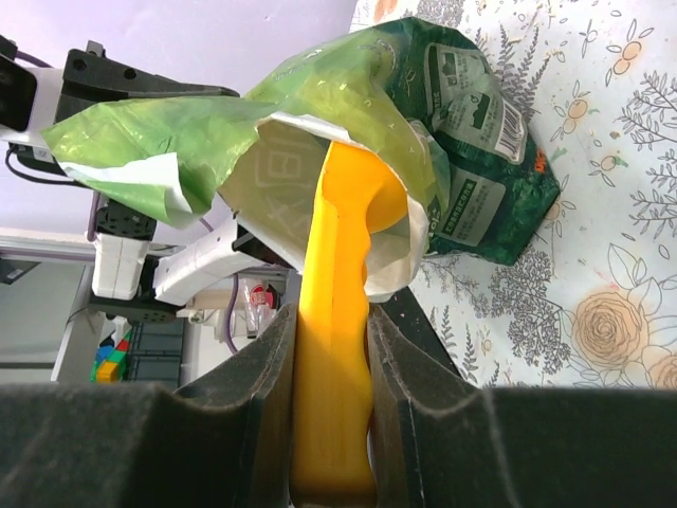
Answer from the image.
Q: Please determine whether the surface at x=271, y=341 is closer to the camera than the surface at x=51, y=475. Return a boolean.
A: false
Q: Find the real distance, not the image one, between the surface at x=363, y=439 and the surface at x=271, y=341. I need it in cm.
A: 3.4
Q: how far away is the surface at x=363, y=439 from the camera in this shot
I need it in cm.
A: 10.5
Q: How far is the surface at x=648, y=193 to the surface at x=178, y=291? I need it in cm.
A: 55.6
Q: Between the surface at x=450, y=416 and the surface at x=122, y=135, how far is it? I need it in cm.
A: 20.6
